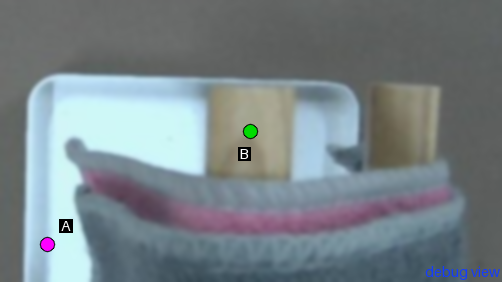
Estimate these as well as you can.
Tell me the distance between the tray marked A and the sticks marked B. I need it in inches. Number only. 5.7
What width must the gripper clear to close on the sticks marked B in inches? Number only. 0.6
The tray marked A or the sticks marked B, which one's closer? sticks
